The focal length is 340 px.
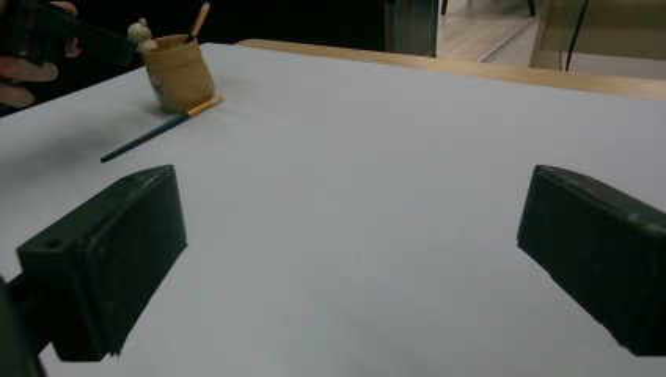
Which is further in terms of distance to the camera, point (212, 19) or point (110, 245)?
point (212, 19)

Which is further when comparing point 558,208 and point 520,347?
point 520,347

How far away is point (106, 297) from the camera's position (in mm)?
64

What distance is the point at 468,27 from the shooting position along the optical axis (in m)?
2.827

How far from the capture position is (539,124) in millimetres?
300

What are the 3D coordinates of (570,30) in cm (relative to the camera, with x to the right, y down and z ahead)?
(87.0, -57.7, 122.8)

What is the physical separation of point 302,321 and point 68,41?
0.361 metres

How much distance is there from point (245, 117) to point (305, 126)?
8.5 centimetres

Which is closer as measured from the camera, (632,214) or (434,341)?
(632,214)

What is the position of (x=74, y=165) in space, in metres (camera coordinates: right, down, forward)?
(-0.274, -0.025, 0.361)

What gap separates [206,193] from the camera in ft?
0.950

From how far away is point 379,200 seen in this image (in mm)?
252

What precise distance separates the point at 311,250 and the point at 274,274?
0.094 feet

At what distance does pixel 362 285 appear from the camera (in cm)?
19.8

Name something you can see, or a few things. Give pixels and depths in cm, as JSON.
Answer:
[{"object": "cup", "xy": [179, 74], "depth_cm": 40.7}]

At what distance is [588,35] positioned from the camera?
1201mm

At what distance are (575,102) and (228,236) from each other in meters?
0.335

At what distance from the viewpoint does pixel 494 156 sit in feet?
0.897
